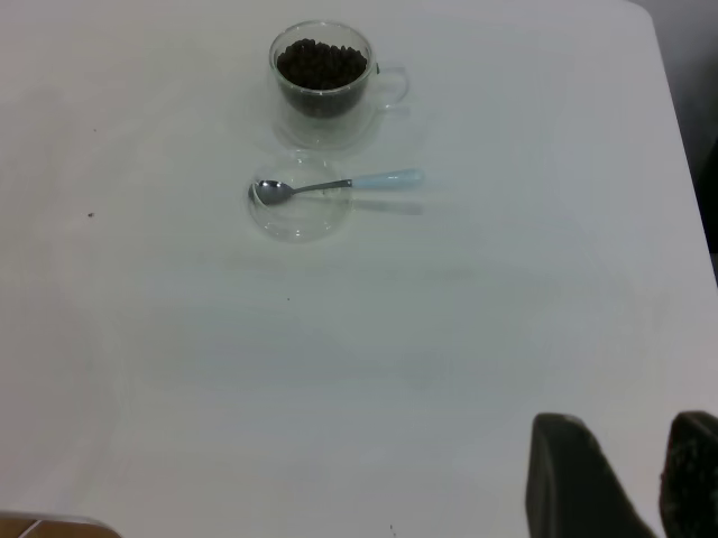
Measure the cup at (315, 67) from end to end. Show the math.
Physical size: about 11.1 cm
Edge pixels: (284, 30), (366, 128)
Size in pixels = sqrt((366 - 284)^2 + (128 - 30)^2) = 128 px
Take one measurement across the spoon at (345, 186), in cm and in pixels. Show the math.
Physical size: about 15.1 cm
Edge pixels: (248, 193), (421, 181)
Size in pixels = sqrt((421 - 248)^2 + (193 - 181)^2) = 173 px
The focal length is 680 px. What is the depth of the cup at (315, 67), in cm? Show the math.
Depth = focal length * physical size / size in pixels = 680 * 11.1 / 128 = 59.0 cm
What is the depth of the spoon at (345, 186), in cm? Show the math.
Depth = focal length * physical size / size in pixels = 680 * 15.1 / 173 = 59.4 cm
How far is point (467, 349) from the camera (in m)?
0.516
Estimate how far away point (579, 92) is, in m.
0.656
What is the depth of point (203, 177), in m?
0.592
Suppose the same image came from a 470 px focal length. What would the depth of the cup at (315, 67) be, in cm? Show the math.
Depth = focal length * physical size / size in pixels = 470 * 11.1 / 128 = 40.8 cm
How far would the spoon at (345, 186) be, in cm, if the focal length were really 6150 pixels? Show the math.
Depth = focal length * physical size / size in pixels = 6150 * 15.1 / 173 = 536.8 cm
